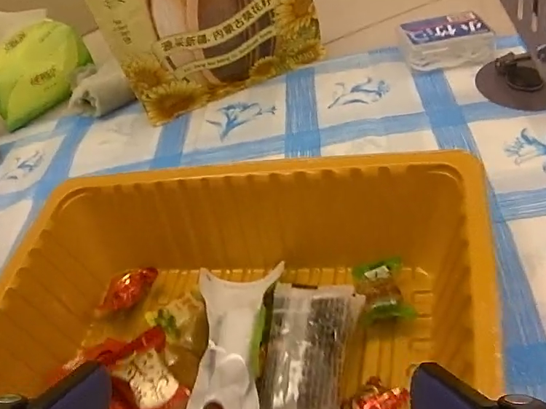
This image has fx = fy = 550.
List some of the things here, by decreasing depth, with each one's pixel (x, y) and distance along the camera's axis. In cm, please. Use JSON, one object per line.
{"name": "red wrapped candy", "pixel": [127, 289], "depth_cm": 34.4}
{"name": "clear plastic snack packet", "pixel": [181, 319], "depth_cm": 30.8}

